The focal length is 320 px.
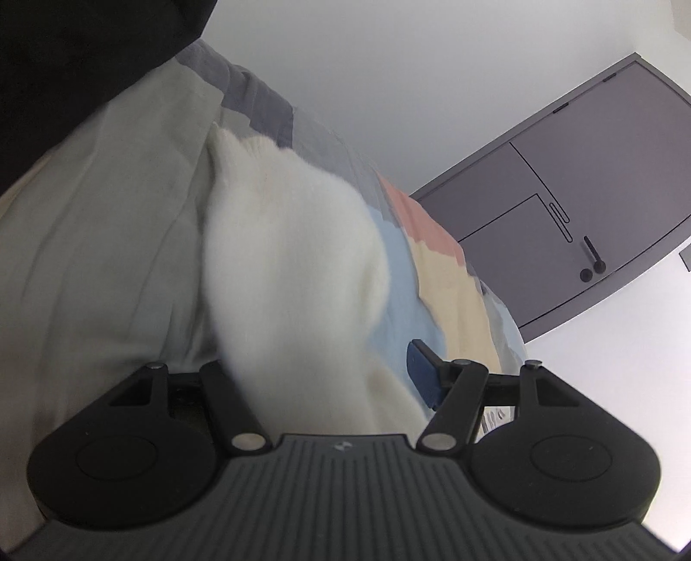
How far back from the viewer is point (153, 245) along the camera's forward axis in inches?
4.49

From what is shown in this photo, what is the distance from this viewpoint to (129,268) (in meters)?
0.101

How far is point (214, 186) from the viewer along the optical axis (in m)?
0.152

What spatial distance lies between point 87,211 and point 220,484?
4.24 inches

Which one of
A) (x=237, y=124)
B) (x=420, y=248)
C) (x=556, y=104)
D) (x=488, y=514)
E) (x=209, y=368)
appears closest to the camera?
(x=488, y=514)

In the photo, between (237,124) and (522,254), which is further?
(522,254)

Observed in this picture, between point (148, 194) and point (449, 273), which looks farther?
point (449, 273)

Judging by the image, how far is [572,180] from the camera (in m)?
1.084

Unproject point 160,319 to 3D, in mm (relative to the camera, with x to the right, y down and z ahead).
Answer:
(-68, 17, 104)

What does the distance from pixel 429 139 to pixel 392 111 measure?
246 mm

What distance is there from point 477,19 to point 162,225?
1.361 meters

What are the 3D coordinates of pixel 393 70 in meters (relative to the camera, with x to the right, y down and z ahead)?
(0.182, -0.778, 1.072)

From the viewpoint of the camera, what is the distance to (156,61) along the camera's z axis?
13.1 centimetres

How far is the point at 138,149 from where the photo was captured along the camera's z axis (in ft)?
0.397

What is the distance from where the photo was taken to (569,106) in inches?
45.73

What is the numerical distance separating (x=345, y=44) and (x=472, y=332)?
3.522 feet

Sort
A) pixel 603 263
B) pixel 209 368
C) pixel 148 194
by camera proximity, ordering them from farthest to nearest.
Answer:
pixel 603 263 → pixel 148 194 → pixel 209 368

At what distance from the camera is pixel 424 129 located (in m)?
1.319

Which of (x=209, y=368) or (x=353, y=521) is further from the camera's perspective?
(x=209, y=368)

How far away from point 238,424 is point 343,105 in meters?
1.307

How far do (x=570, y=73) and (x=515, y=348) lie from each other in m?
1.454

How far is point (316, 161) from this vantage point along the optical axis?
26.5 centimetres

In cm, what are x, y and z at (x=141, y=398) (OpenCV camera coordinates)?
(-6.3, 3.9, 8.0)
